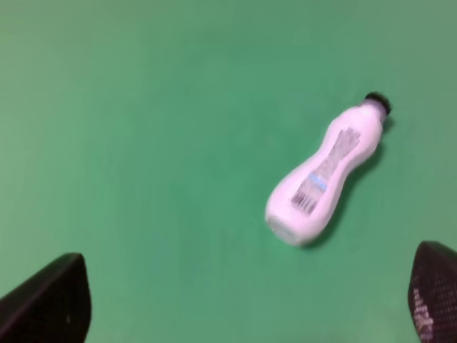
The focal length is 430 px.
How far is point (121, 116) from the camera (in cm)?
37.8
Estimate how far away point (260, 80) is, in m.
0.398
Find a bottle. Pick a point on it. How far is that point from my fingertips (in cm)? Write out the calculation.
Where the fingertips would meet: at (244, 280), depth ≈ 12.4 cm
Bottle: at (302, 203), depth ≈ 32.3 cm
Forward = object depth − fingertip depth = 32.3 − 12.4 = 19.9 cm
Right of the fingertips ≈ 4.9 cm
Down from the fingertips ≈ -0.9 cm
Distance = √(forward² + right² + down²) = √(19.9² + 4.9² + (-0.9)²) = 20.5 cm
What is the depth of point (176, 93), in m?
0.388
